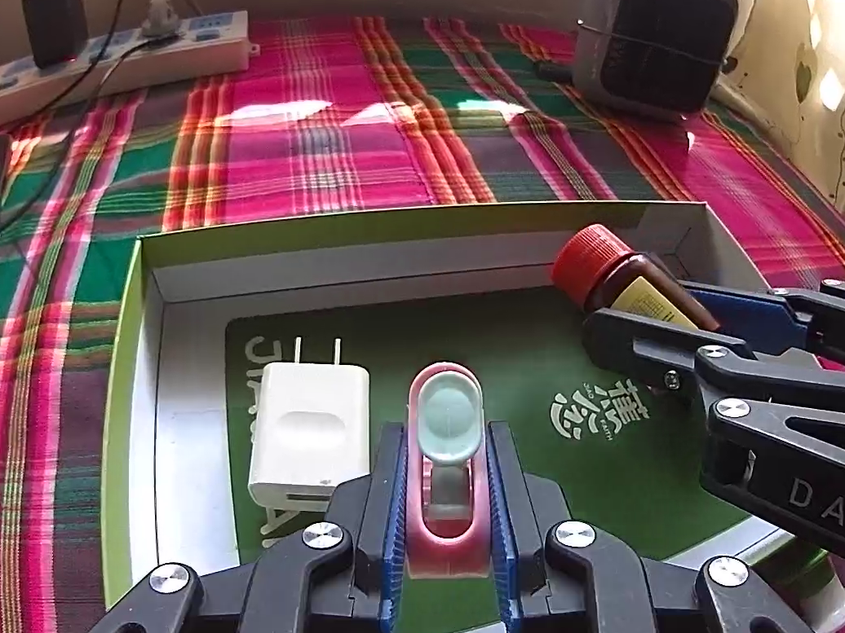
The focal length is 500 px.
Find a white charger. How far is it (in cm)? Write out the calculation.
Position in the image: (312, 411)
Opposite edges: (255, 423), (368, 427)
Size in the image = √((368 − 255)² + (427 − 423)²) = 113 px
True size ≈ 3.1 cm
Distance = focal length × true size ÷ size in the image = 500 × 3.1 ÷ 113 = 13.7 cm
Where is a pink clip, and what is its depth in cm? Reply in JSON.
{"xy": [440, 547], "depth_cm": 9.5}
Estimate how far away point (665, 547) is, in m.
0.141
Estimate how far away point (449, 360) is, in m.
0.177
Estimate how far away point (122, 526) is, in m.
0.099
